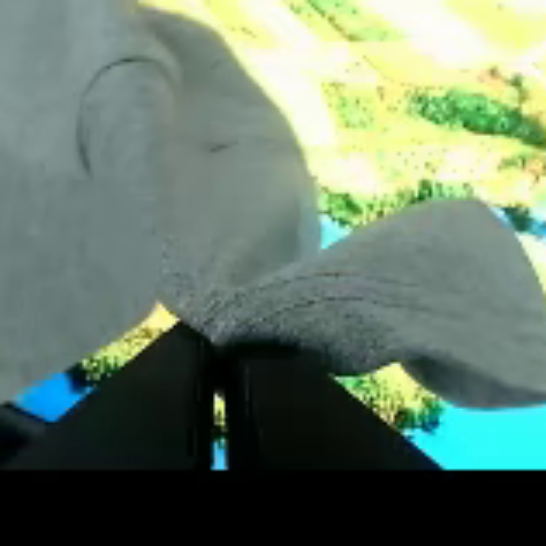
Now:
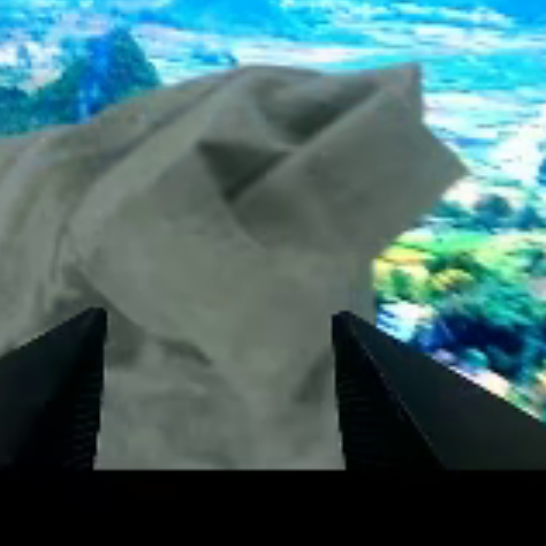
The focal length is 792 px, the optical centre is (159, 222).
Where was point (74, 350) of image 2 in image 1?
on the gripper
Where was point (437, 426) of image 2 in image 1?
on the gripper
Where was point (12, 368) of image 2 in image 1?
on the gripper
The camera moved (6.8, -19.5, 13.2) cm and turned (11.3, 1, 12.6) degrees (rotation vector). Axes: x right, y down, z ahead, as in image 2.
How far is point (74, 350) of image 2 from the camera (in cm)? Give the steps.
Match in image 1: it moves with the camera, so can't triangulate
Estimated depth ≈ 14.8 cm
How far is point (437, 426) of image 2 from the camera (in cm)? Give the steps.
Match in image 1: it moves with the camera, so can't triangulate
Estimated depth ≈ 12.1 cm
